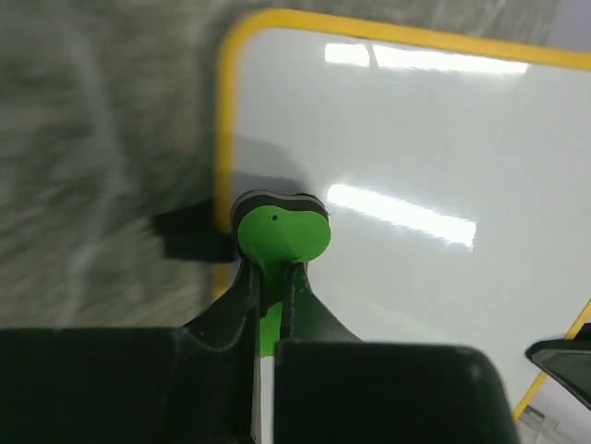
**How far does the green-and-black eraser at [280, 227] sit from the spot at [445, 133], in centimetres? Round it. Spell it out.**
Eight centimetres

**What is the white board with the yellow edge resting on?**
The white board appears to be lying on a grey, marbled surface.

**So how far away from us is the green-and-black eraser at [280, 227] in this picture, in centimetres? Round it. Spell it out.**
Thirteen centimetres

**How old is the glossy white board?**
I can't tell its age from the photo.

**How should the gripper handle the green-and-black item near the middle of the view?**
Hold it firmly without squeezing too hard.

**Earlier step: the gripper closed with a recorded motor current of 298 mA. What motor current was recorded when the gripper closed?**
298 mA

